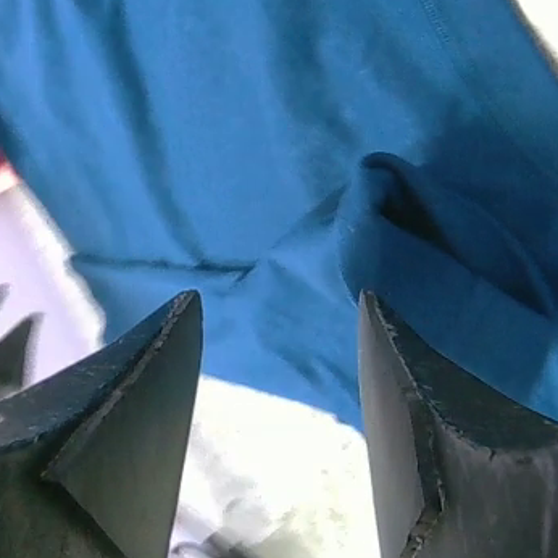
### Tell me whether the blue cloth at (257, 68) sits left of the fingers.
Yes

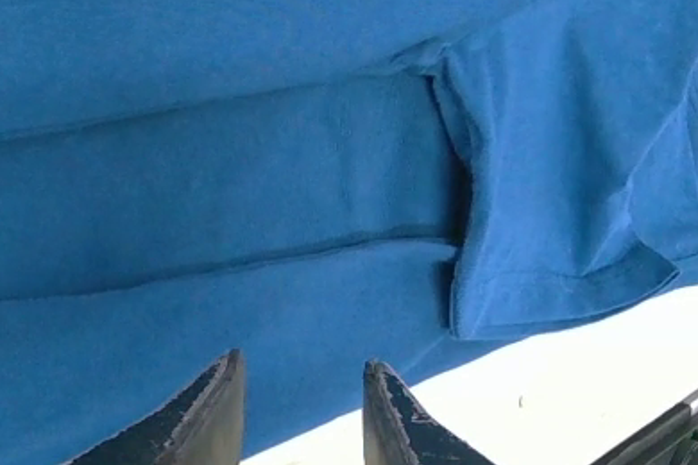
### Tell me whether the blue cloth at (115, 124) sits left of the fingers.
Yes

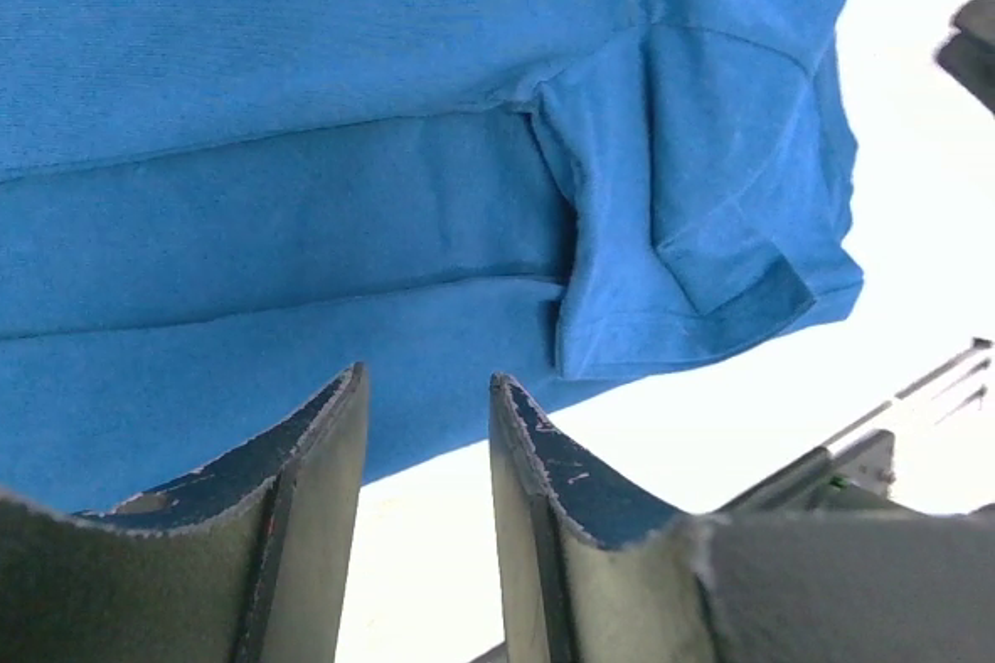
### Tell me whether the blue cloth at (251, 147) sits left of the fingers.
Yes

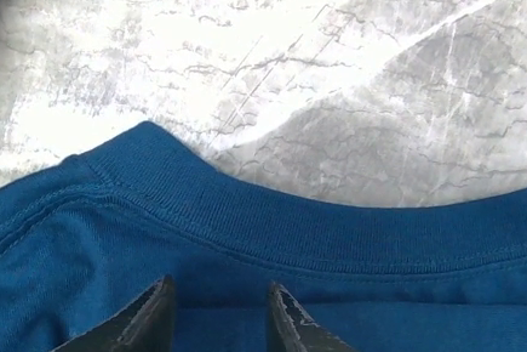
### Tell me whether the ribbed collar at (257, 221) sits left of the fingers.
No

